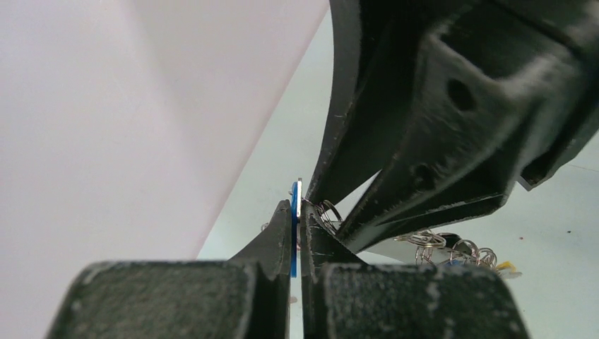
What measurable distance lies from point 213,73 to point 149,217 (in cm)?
33.6

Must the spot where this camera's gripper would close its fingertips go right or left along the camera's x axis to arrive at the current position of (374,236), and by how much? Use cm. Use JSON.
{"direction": "right", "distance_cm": 3.5}

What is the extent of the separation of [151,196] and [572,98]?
68.3 centimetres

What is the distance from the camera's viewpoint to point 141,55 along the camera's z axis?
1.839 ft

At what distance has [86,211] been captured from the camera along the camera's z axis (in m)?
0.568

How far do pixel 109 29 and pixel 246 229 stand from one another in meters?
0.443

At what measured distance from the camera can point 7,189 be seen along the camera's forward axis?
49.4 cm

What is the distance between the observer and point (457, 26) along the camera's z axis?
0.063m

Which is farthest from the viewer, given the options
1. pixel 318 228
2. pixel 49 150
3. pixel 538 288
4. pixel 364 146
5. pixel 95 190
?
pixel 95 190

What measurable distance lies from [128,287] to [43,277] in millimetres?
716

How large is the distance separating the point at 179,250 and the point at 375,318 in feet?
2.456

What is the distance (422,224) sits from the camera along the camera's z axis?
14.0cm

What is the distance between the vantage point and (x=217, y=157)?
2.295 feet

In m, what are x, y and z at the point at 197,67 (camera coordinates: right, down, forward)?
(-0.215, -0.211, 0.625)

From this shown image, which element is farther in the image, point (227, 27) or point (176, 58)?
point (227, 27)

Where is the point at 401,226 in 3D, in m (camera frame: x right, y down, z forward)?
(0.046, 0.026, 0.141)

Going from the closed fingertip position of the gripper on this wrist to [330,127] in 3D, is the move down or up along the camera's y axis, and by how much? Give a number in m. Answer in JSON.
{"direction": "up", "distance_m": 0.037}

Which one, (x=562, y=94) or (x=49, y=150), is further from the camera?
(x=49, y=150)

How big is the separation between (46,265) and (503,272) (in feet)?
2.371

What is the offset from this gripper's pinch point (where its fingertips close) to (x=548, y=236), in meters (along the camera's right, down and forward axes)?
(0.249, 0.048, 0.152)

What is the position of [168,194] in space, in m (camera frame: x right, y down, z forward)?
(-0.287, 0.053, 0.652)

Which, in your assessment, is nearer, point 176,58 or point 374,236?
point 374,236

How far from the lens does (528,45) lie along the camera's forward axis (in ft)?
0.175

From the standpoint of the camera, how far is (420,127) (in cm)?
8.4

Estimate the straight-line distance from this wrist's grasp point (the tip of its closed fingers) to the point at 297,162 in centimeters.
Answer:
46.2

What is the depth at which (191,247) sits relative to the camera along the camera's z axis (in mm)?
716

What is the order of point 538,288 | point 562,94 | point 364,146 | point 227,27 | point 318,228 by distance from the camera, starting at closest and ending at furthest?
point 562,94, point 318,228, point 364,146, point 538,288, point 227,27
